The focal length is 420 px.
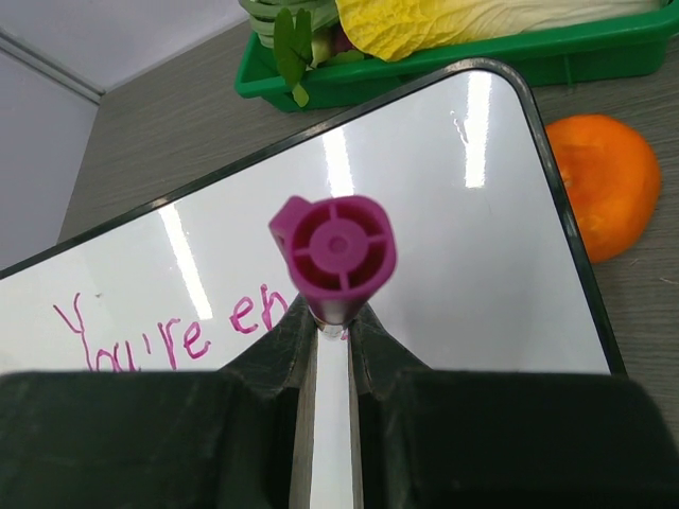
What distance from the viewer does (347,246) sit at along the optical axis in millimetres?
61

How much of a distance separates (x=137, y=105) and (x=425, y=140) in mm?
649

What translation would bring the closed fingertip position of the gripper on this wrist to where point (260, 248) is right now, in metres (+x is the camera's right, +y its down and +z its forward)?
(-0.039, -0.021, 0.069)

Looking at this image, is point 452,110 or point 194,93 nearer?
point 452,110

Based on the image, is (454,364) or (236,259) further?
(236,259)

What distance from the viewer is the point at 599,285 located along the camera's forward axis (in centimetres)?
24.9

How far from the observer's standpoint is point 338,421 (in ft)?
0.695

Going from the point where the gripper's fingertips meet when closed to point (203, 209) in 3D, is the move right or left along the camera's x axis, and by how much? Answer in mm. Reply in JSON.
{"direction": "left", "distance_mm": 72}

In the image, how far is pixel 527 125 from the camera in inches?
6.86

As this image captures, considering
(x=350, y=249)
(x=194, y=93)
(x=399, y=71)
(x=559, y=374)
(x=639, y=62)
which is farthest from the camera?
(x=194, y=93)

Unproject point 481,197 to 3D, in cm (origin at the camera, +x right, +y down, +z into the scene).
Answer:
(6.2, -2.5, 18.3)

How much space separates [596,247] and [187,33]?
0.676 metres

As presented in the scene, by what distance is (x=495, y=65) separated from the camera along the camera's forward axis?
17.7 centimetres

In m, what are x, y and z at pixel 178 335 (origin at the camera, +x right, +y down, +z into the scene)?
(-0.094, 0.047, 0.241)

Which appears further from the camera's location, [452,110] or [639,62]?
[639,62]

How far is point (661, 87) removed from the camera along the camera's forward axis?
26.3 cm

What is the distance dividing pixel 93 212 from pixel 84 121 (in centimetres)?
26.8

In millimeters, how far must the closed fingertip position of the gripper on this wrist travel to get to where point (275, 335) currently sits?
50

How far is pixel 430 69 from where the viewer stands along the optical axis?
11.82 inches

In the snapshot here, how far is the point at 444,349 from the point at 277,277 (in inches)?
3.56

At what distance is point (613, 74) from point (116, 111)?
74.2 centimetres

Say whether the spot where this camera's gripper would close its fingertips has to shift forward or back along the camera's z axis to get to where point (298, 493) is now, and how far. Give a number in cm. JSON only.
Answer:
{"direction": "back", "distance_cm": 7.0}

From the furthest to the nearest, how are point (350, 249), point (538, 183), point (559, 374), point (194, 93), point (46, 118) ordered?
point (46, 118) → point (194, 93) → point (538, 183) → point (350, 249) → point (559, 374)

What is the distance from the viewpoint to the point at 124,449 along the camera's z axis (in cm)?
3.1

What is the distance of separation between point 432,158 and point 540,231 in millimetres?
56

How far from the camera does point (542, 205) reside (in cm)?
17.5

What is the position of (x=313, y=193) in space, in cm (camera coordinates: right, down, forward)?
(-1.4, -3.0, 20.6)
